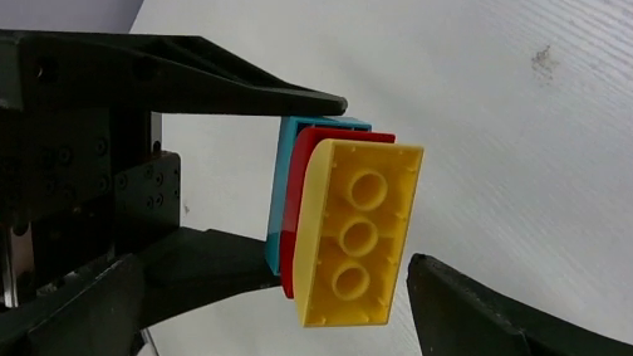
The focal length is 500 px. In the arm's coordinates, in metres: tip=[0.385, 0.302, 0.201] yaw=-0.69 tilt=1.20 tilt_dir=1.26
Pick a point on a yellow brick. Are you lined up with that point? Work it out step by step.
Yellow brick: at (358, 232)
Where the gripper would land if lowered vertically: (309, 265)
Gap right in the image ≈ 0.014 m
Gap up in the image ≈ 0.011 m
Image right, in the arm's axes = (cos(yaw), sin(yaw)) = (cos(-0.69), sin(-0.69)) = (0.771, -0.637)
Image up, in the arm's axes = (-sin(yaw), cos(yaw)) = (0.637, 0.771)
Move = gap right * image right + gap up * image up = 0.014 * (0.771, -0.637) + 0.011 * (0.637, 0.771) = (0.018, 0.000) m
Goal = tip + move = (0.385, 0.302) + (0.018, 0.000) = (0.403, 0.302) m
Distance to move = sqrt(0.018^2 + 0.000^2) = 0.018 m
Lined up (within 0.02 m)? 0.018 < 0.02, so yes
